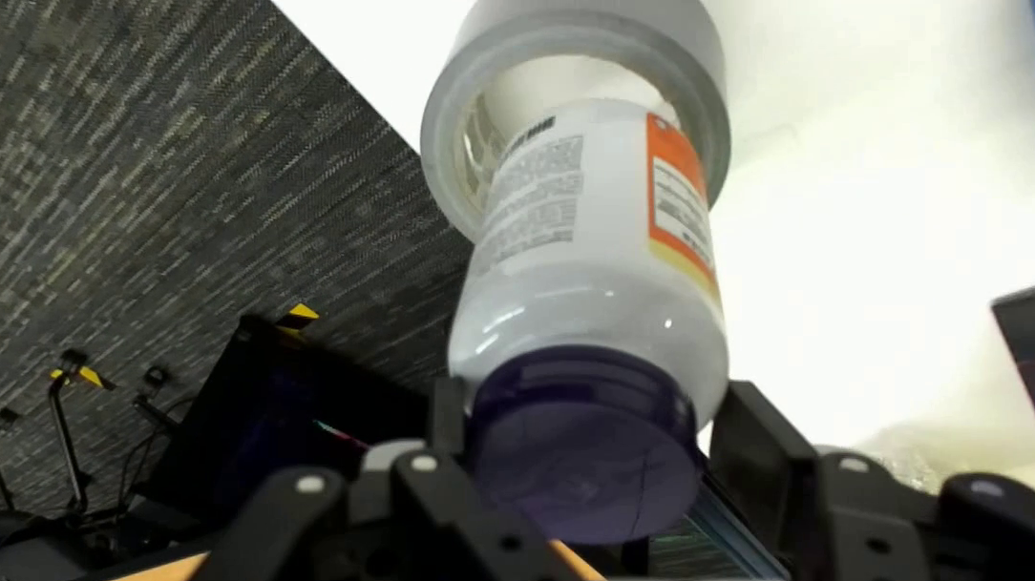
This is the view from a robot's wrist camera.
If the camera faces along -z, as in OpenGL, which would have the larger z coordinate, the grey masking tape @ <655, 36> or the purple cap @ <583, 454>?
the purple cap
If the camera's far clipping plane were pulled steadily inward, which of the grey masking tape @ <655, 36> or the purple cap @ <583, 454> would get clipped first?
the grey masking tape
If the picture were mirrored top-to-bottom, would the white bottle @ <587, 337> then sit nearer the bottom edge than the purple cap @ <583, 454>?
yes
